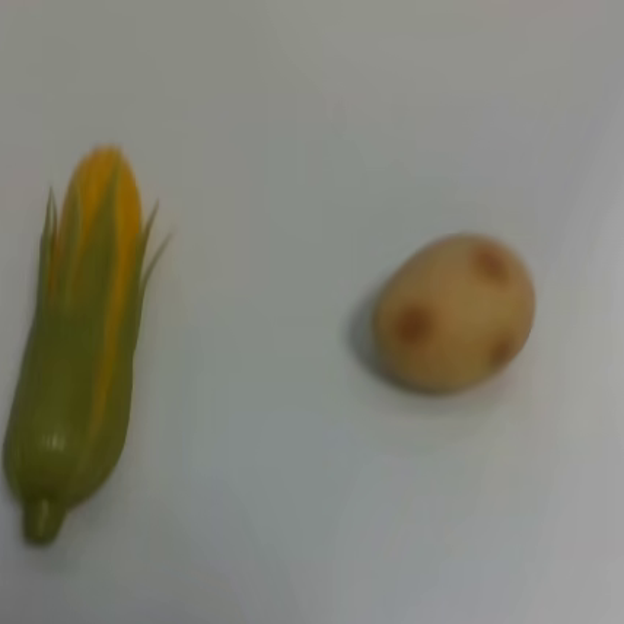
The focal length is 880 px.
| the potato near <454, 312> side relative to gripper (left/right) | Right |
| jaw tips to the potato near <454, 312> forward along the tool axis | 0.253 m |
